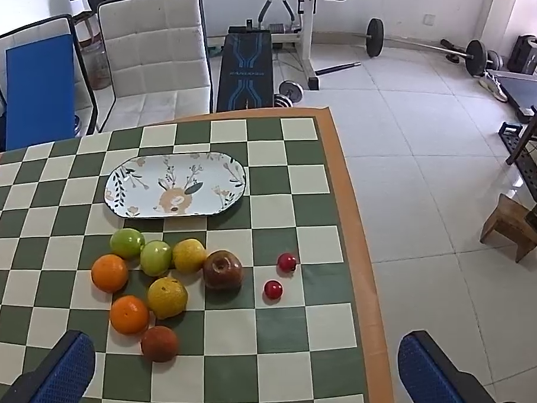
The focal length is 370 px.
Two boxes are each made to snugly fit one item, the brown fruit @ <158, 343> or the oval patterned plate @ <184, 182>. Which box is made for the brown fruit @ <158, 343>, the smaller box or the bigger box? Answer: the smaller box
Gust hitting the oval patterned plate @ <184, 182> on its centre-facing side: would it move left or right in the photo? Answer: left
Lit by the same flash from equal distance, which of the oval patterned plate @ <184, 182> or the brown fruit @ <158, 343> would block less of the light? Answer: the brown fruit
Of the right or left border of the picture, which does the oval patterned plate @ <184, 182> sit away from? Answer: right
